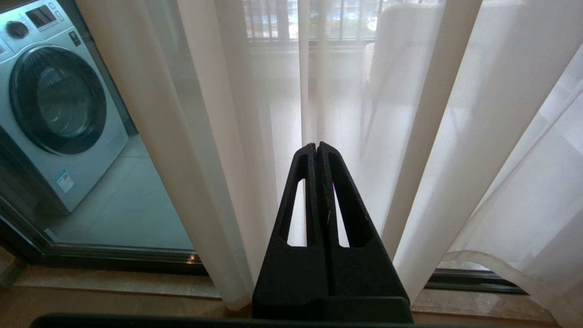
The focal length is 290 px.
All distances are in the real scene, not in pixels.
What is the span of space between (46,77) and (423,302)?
4.700 feet

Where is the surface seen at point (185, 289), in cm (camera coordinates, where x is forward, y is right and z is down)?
(92.3, -34.3, 39.0)

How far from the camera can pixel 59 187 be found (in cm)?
110.6

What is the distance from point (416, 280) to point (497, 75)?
1.681ft

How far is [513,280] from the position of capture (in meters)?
0.83

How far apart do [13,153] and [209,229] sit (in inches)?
32.70

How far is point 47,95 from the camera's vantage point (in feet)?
3.30

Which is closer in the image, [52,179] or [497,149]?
[497,149]

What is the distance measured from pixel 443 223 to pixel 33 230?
1.28 m

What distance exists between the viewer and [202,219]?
56.6cm

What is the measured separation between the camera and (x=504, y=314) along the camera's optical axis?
0.83m

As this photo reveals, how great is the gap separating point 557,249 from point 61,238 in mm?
1611

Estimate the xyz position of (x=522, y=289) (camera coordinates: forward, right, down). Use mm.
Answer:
(845, 674, 358)

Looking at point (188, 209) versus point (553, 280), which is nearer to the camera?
point (188, 209)

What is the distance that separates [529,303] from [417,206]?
0.59 m

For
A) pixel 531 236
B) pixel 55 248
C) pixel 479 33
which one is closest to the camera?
pixel 479 33

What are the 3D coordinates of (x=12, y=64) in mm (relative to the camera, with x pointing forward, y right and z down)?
(888, -865, -318)

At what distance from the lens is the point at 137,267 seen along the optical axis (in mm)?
992

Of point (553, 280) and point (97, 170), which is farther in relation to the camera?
point (97, 170)

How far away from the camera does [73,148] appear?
1.14 metres

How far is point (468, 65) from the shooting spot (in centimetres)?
43.9

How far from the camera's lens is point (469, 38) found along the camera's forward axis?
0.41 metres

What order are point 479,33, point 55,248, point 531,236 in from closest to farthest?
point 479,33 → point 531,236 → point 55,248
